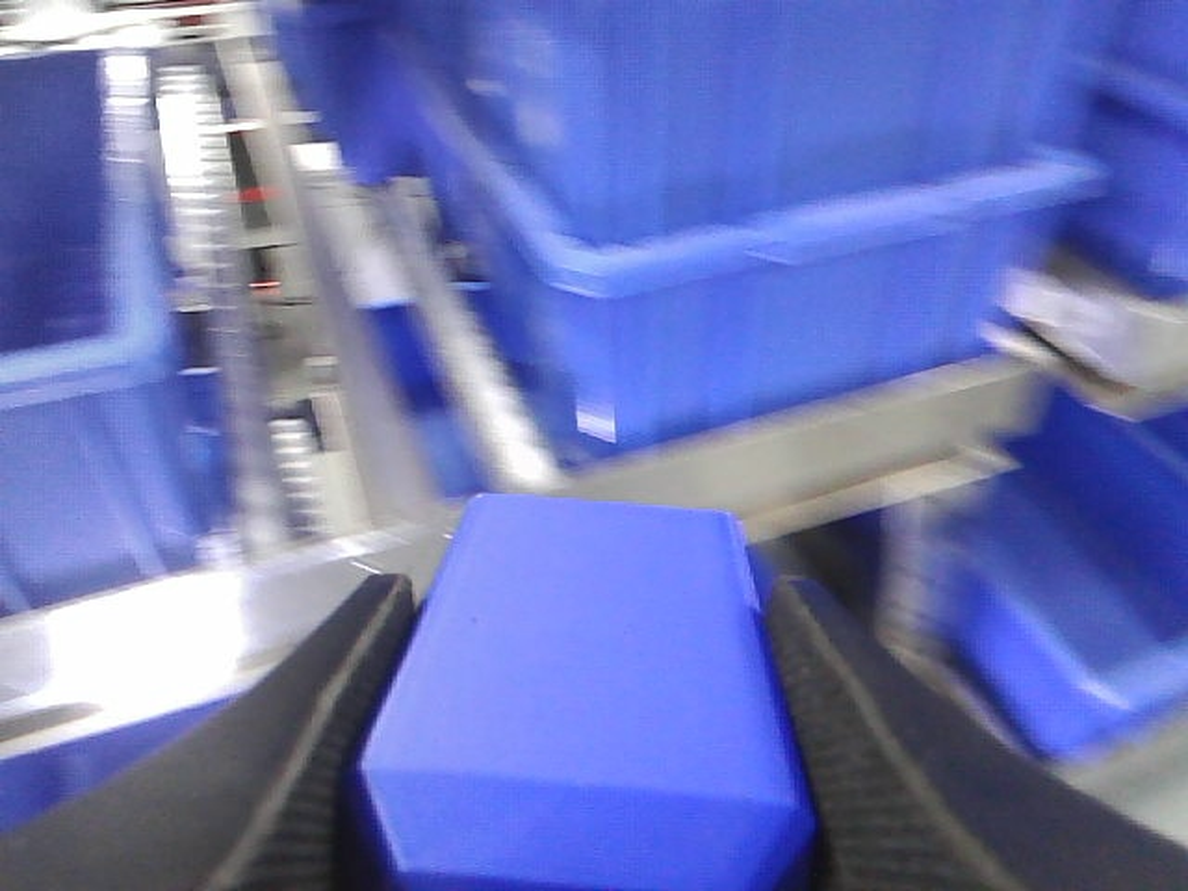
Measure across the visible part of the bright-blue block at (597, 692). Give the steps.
Actual size ≈ 4.2 cm
Endpoints: (388, 692), (778, 692)
Apparent size = 778 - 388 = 390 px
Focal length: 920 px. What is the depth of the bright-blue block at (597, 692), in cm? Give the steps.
Depth = focal length × actual size / apparent size = 920 × 4.2 / 390 = 9.9 cm
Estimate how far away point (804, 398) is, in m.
0.666
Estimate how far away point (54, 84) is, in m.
0.770
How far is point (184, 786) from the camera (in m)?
0.071
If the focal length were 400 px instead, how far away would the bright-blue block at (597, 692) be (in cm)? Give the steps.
Depth = focal length × actual size / apparent size = 400 × 4.2 / 390 = 4.3 cm
